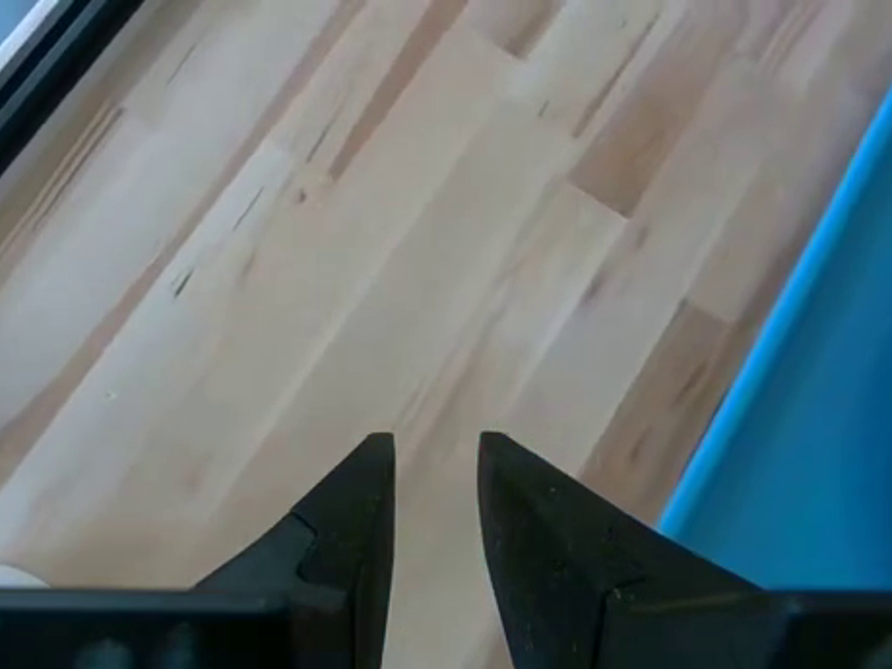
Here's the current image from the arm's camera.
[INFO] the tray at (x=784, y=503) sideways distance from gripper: right 183 mm
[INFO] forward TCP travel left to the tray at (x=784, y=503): 164 mm
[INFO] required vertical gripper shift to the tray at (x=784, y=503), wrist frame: down 116 mm
